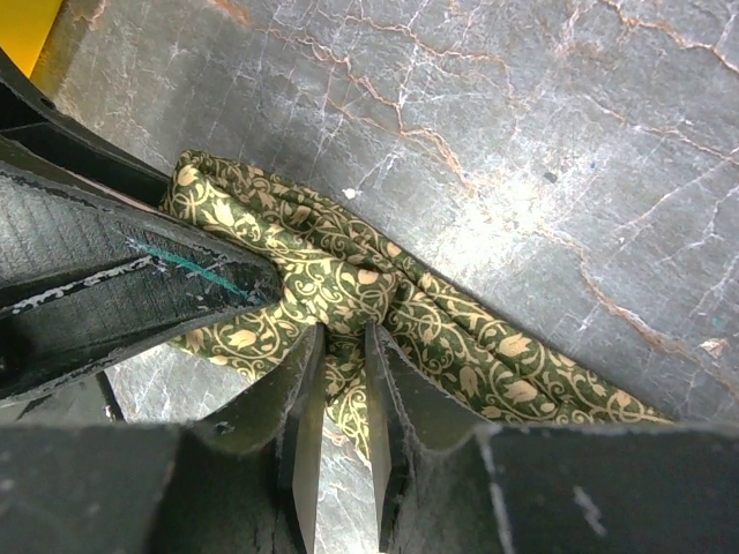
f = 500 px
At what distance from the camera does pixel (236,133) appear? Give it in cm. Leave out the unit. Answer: 18.8
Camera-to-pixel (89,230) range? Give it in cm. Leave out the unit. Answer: 12.3
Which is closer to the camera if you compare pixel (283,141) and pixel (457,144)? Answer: pixel (457,144)
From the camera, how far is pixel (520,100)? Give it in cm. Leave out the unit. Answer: 13.5
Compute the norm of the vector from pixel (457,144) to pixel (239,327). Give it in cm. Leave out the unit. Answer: 8.4
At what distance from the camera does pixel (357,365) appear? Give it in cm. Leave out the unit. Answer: 15.1
